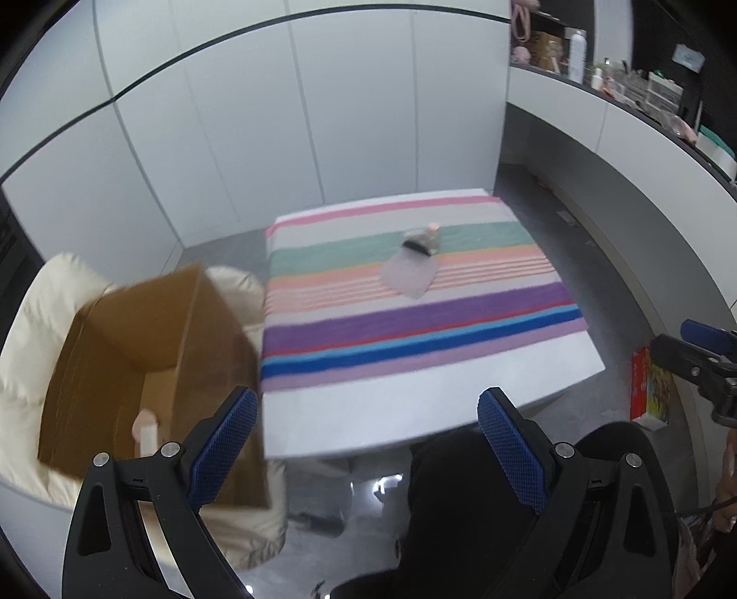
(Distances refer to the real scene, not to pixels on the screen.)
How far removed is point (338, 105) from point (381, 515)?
1.44m

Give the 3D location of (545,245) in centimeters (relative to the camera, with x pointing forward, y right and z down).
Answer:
(115.7, 87.0, -32.5)

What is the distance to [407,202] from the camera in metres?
0.63

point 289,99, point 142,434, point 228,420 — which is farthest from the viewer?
point 289,99

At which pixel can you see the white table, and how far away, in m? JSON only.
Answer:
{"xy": [415, 415], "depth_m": 0.349}

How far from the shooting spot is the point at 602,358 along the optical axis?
2.602 feet

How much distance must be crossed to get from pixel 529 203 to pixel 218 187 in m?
1.71

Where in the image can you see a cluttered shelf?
(636, 83)

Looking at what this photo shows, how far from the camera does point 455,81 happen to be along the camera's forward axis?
85.5cm

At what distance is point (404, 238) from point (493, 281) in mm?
182

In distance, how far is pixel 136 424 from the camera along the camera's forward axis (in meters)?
0.36

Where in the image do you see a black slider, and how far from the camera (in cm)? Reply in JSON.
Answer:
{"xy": [417, 247], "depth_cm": 48.5}

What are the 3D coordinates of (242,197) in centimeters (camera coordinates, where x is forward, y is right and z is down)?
(123.1, -62.1, -57.2)

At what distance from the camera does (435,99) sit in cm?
93.4

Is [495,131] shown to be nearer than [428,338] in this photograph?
No

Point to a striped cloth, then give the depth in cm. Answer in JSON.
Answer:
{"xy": [415, 323], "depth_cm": 43.1}

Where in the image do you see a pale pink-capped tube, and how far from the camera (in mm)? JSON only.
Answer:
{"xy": [147, 433], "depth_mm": 318}

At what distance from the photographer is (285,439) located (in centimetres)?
33.9

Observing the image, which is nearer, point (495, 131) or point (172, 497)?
point (172, 497)

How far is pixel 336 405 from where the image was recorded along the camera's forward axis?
365 mm

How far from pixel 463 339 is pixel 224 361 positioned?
1.095ft

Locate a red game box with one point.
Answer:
(650, 387)

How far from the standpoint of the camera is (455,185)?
1304mm
